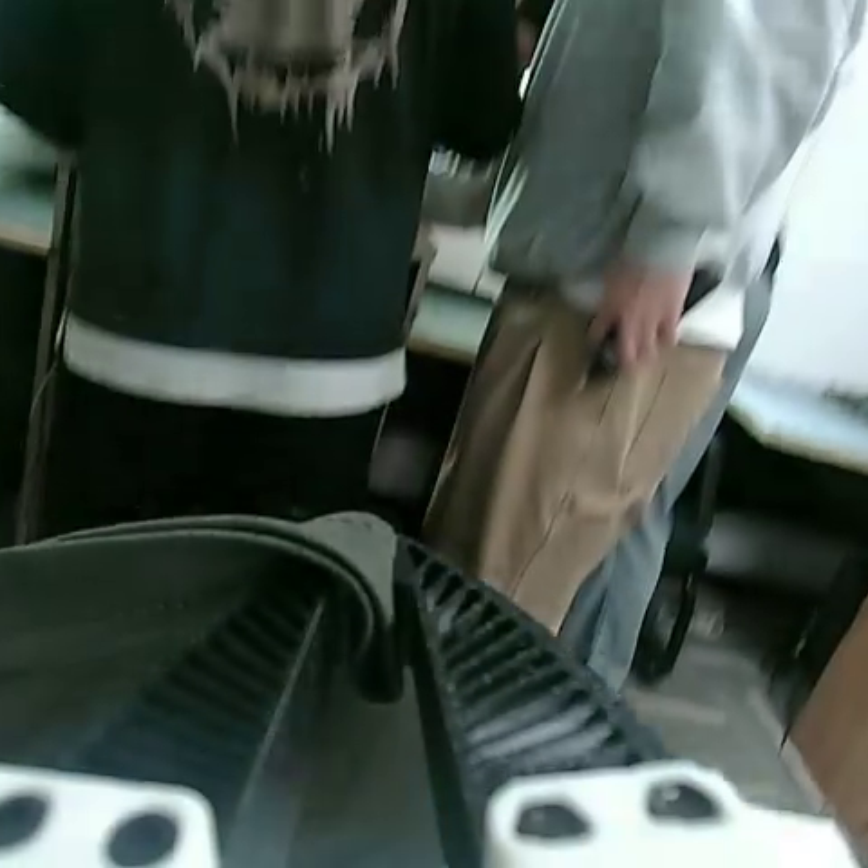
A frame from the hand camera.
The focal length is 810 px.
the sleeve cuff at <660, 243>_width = 4.8cm
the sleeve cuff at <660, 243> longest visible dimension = 7.3cm
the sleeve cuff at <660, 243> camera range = 81.3cm
